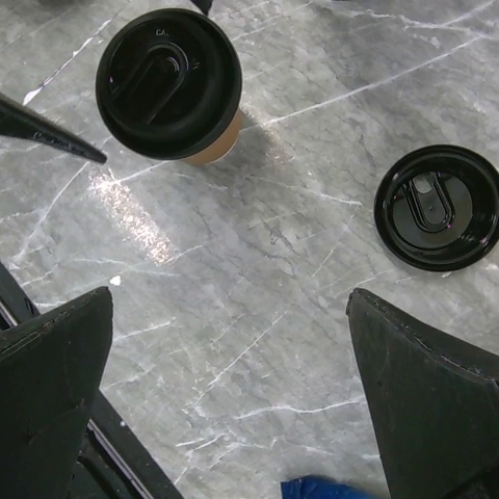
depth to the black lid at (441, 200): 0.302 m.
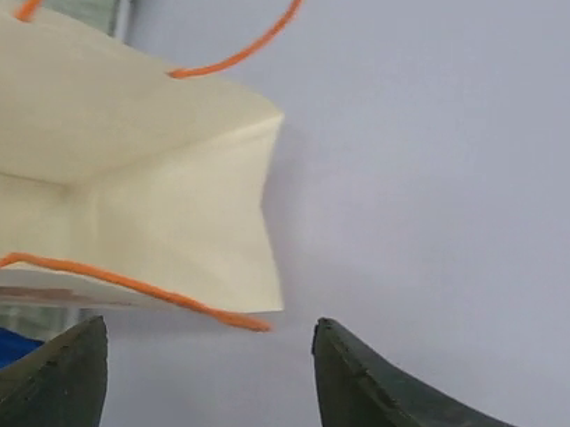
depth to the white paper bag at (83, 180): 0.465 m.
